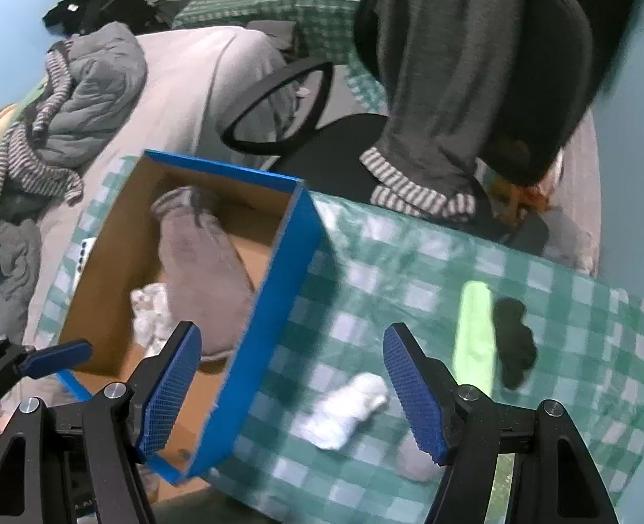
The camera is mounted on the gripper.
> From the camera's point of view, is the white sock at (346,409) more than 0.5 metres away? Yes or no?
No
